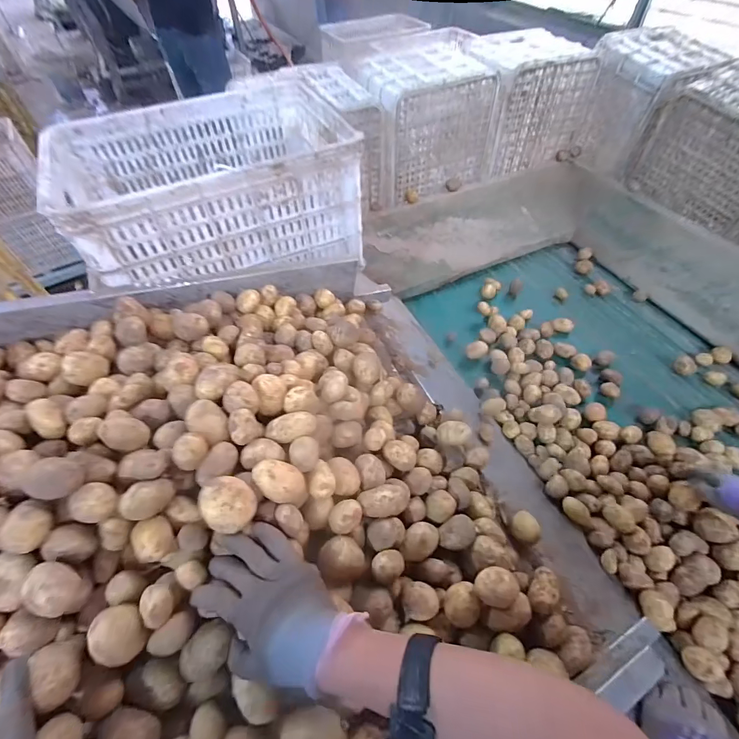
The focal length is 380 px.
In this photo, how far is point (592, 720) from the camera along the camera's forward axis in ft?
0.759

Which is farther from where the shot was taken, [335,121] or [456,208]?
[456,208]

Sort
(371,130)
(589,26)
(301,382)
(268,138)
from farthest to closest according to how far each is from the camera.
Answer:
(589,26) > (371,130) > (268,138) > (301,382)

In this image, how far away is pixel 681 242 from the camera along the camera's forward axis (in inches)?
41.44

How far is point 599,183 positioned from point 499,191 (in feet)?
0.966

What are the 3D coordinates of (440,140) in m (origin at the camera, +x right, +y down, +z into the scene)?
(0.205, -0.664, 1.096)

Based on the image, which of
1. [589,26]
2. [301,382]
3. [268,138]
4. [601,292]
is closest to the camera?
[301,382]

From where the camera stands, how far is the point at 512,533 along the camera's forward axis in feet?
1.910

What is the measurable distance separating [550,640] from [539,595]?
0.050m

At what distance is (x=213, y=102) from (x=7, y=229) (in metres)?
1.522

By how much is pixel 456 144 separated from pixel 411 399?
2.914 ft

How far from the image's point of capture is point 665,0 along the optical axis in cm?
157.7

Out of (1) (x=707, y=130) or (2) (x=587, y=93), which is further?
(2) (x=587, y=93)

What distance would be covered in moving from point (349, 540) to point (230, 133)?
87.6cm

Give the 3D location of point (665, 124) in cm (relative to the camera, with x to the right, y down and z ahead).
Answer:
(79.7, -66.0, 101.8)

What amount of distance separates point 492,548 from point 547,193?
46.40 inches

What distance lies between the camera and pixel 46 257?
5.917ft

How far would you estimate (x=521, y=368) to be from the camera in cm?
93.4

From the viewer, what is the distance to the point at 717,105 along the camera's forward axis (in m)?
0.904

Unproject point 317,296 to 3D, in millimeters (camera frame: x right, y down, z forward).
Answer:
(-110, -153, 789)

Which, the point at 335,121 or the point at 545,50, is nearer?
the point at 335,121

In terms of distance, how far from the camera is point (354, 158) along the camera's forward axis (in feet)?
2.227

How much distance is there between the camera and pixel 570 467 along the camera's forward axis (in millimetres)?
782
